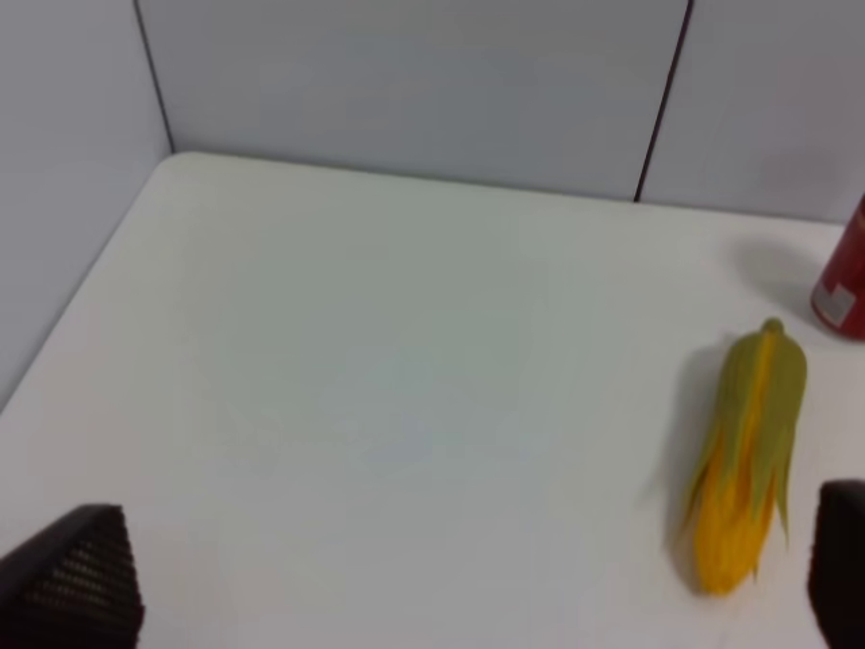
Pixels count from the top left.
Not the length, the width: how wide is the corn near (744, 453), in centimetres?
4.5cm.
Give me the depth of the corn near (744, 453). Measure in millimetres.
412mm.
